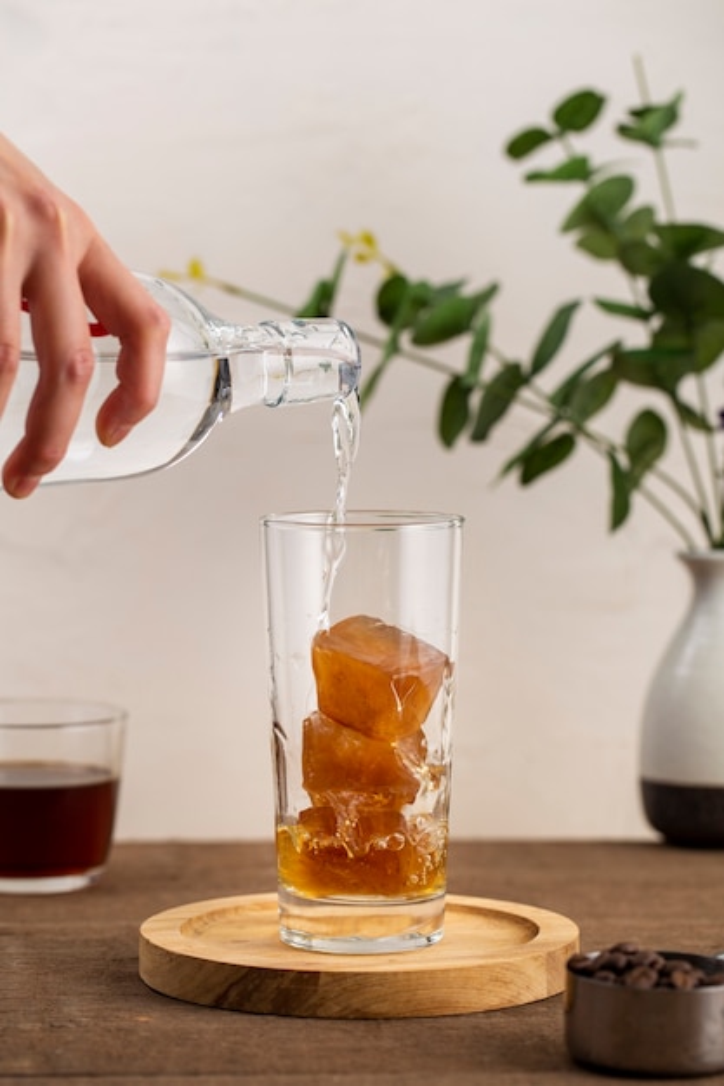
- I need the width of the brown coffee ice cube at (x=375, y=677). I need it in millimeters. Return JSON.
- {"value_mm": 43}
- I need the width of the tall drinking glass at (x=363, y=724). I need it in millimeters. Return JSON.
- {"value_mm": 59}
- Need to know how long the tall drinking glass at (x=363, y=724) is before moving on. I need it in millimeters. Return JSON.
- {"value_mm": 146}
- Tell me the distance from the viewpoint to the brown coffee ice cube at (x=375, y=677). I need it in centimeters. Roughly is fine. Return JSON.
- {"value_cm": 82}
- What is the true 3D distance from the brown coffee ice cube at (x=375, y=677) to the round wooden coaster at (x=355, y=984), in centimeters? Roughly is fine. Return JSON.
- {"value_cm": 10}
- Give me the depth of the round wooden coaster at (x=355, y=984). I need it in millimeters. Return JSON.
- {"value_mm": 793}
